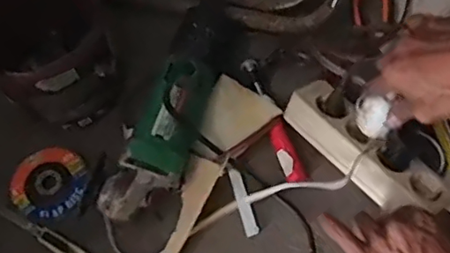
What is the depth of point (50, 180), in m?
0.62
